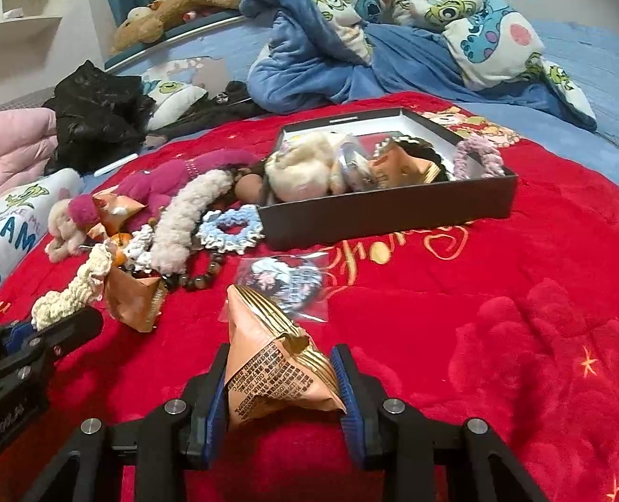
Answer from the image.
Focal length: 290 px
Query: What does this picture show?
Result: A black gripper holds a shiny orange-brown packet over a bed, with an open box, hair ties and other small items around it.
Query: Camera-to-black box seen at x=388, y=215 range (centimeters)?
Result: Roughly 20.7 centimetres.
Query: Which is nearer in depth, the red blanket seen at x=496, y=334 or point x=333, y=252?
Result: The red blanket seen at x=496, y=334.
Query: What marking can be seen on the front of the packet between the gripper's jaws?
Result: It has several lines of small dark printed text.
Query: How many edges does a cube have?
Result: Twelve edges
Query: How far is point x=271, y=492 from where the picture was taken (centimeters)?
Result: Roughly 8.6 centimetres.
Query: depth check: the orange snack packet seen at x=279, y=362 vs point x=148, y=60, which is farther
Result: Point x=148, y=60.
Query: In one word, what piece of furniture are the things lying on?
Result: Bed
